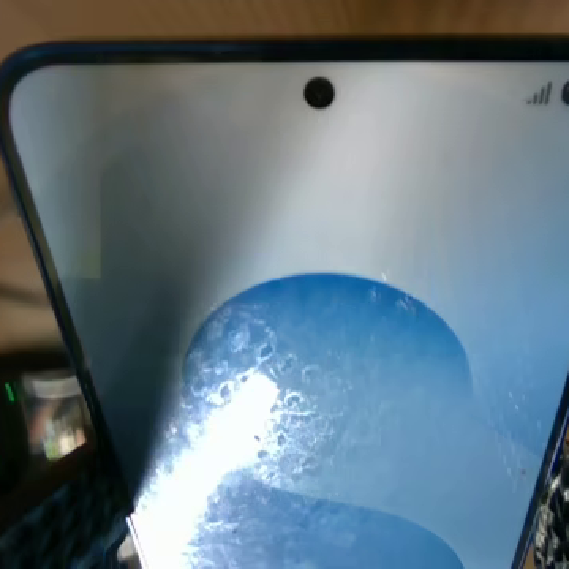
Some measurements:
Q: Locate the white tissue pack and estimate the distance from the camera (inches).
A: I don't see the white tissue pack anywhere in the frame.
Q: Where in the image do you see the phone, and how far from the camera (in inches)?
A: 331,318, 2.8 in
